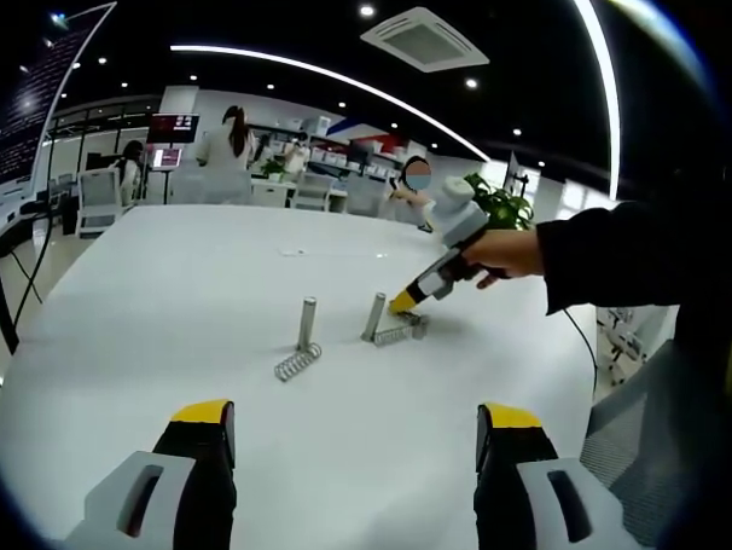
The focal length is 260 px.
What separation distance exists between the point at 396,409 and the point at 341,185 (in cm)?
349.8

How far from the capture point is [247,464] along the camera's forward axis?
0.115 metres

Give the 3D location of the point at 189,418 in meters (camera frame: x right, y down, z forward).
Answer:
(-0.069, 0.055, 0.070)

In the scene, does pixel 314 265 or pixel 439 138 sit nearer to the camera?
pixel 314 265

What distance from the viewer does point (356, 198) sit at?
2408 millimetres

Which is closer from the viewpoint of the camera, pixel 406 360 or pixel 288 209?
pixel 406 360

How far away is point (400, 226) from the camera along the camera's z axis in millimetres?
1333

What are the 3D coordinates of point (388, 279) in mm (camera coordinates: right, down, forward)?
(44, 9, 503)

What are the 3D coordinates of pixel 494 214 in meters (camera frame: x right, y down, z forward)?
(0.444, -0.213, 0.789)

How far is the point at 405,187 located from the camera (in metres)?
1.697

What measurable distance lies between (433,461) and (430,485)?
23 mm

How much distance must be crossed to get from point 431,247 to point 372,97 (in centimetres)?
531.5

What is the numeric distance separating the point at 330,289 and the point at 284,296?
0.267 feet

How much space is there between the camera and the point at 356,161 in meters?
4.274

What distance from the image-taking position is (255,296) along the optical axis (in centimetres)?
31.9

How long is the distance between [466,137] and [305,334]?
6.038 meters

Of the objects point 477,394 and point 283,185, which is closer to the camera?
point 477,394

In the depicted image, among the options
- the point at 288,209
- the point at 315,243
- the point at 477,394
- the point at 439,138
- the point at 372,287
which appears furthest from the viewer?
the point at 439,138

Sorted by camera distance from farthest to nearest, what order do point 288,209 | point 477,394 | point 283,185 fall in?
point 283,185
point 288,209
point 477,394

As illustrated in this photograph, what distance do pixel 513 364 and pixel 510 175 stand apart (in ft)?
7.648

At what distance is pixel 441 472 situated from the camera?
14.0 cm

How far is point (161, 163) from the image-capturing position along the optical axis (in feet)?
7.026

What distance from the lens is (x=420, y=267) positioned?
657 millimetres
